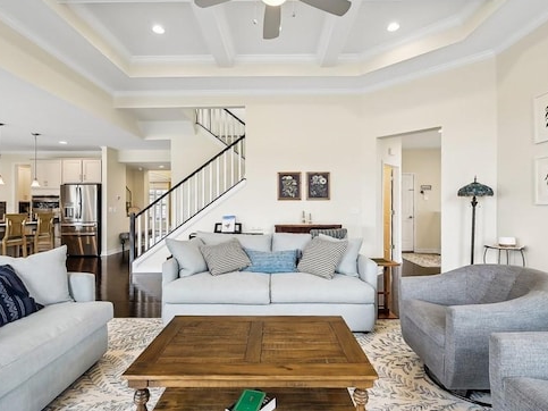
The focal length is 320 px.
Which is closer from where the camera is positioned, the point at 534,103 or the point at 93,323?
the point at 93,323

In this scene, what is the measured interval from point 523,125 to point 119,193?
8.68 meters

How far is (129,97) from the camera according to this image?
581 centimetres

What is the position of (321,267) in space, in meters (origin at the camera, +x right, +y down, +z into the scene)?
(0.51, 0.66, 3.41)

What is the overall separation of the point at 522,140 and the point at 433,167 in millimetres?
5322

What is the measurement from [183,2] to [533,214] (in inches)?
181

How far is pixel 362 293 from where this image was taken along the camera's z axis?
3111 mm

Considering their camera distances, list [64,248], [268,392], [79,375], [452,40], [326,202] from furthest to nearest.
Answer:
[326,202]
[452,40]
[64,248]
[79,375]
[268,392]

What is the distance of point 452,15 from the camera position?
401cm

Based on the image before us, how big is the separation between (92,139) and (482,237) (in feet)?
24.8

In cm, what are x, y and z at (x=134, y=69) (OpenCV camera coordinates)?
(-218, -212, 512)

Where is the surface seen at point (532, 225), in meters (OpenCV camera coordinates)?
(2.94, 0.23, 3.65)

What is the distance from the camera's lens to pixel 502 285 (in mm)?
2410

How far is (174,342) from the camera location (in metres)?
1.81

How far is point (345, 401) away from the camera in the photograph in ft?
5.47

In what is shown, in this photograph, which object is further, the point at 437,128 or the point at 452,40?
the point at 437,128

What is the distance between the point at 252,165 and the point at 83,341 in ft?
13.2

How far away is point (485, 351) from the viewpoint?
1.92 m

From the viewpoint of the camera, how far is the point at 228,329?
6.62 feet

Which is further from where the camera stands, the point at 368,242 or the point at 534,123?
the point at 368,242

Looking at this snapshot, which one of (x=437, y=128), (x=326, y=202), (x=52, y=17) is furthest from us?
(x=326, y=202)

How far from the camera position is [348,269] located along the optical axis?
350 cm

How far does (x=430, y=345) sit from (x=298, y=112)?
14.6ft
